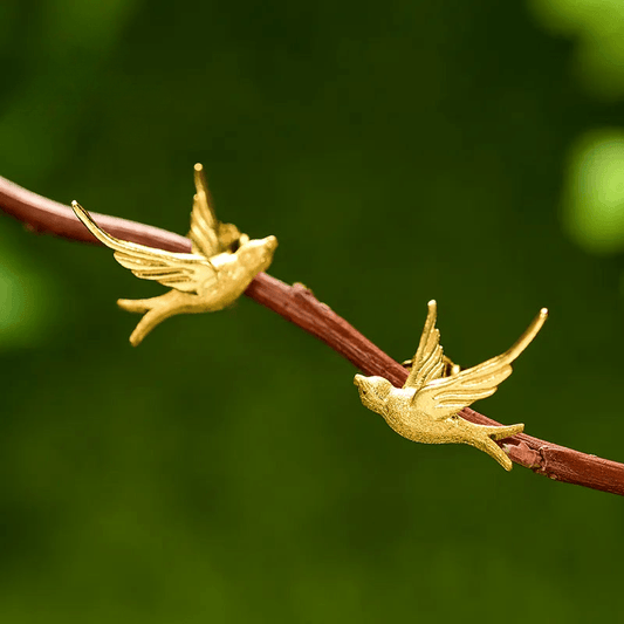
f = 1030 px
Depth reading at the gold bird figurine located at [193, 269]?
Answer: 8.9 cm
